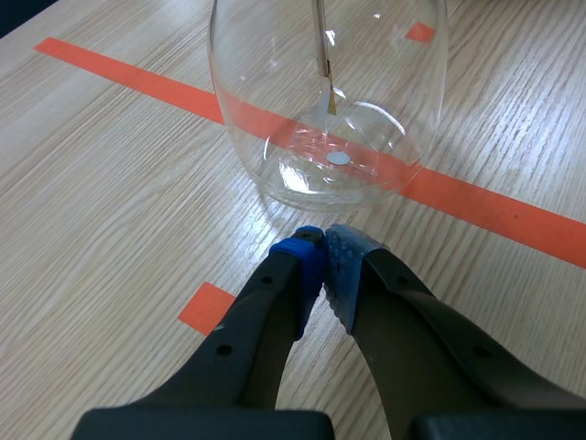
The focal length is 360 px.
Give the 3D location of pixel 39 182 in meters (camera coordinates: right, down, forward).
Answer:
(-0.161, -0.028, 0.224)

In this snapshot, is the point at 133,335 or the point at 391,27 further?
the point at 391,27

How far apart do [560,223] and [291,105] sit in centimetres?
15.0

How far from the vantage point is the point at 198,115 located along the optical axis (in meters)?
0.229

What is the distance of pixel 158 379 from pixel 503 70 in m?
0.234

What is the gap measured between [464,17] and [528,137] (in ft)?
0.359

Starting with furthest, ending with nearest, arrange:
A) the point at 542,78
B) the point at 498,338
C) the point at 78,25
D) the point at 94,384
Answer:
the point at 78,25, the point at 542,78, the point at 94,384, the point at 498,338

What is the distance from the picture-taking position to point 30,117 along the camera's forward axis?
0.267 meters

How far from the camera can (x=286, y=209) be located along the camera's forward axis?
177 millimetres

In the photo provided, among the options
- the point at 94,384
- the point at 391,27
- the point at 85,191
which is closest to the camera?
the point at 94,384

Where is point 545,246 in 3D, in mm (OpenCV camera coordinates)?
(100, 7, 142)

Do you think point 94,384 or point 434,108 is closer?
point 94,384

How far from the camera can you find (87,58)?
0.981 ft

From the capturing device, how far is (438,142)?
181 millimetres

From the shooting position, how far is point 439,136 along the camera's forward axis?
18.3 cm

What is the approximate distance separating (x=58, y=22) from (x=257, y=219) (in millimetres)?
342

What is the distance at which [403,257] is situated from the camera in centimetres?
15.2

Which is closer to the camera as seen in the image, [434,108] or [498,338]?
[498,338]

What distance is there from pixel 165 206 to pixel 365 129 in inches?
4.55

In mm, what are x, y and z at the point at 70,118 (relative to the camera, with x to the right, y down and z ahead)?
(-162, -78, 256)

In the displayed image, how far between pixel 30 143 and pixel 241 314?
256 mm

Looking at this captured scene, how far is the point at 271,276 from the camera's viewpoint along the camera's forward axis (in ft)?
0.306

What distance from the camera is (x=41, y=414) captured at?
0.479 feet
